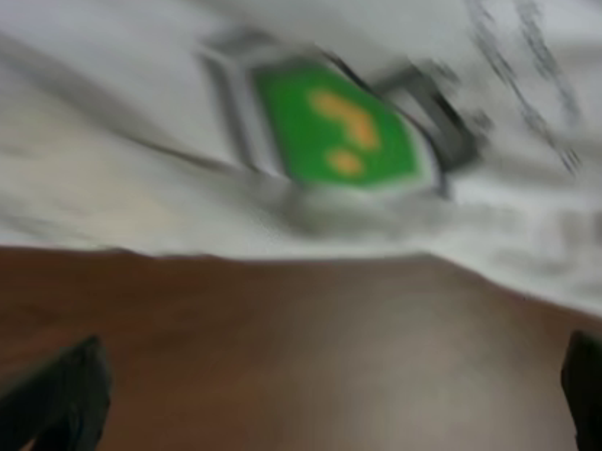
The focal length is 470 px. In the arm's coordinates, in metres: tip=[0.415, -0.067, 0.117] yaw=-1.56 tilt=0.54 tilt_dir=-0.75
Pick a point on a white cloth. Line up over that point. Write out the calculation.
White cloth: pixel (13, 167)
Going straight down, the gripper lands at: (230, 243)
Error right in the picture ≈ -0.083 m
Error up in the picture ≈ 0.035 m
Picture right, in the arm's axes = (cos(yaw), sin(yaw)) = (cos(-1.56), sin(-1.56)) = (0.011, -1.000)
Picture up, in the arm's axes = (-sin(yaw), cos(yaw)) = (1.000, 0.011)
Move = error right · picture right + error up · picture up = -0.083 · (0.011, -1.000) + 0.035 · (1.000, 0.011) = (0.034, 0.083) m
Target = tip + move = (0.415, -0.067) + (0.034, 0.083) = (0.449, 0.016) m
Distance to move = √(0.034² + 0.083²) = 0.090 m
Already lined up (within 0.02 m)? 0.090 ≥ 0.02, so no
